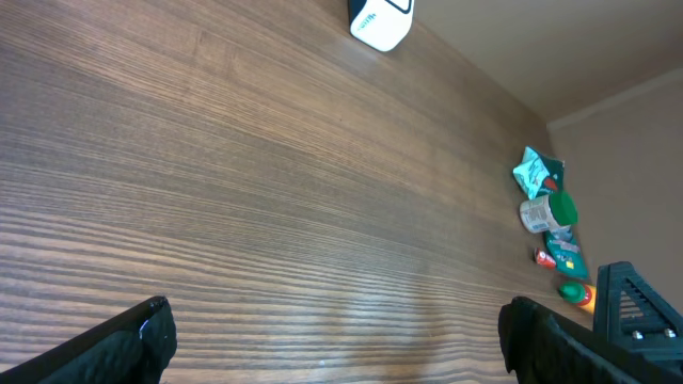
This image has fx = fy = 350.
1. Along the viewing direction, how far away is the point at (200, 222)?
Around 29.5 centimeters
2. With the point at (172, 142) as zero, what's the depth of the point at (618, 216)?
Around 48.2 centimeters
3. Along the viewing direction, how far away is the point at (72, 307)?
Around 22.5 centimeters
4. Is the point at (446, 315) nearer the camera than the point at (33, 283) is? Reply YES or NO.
NO
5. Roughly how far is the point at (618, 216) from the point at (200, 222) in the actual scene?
Around 89.8 centimeters
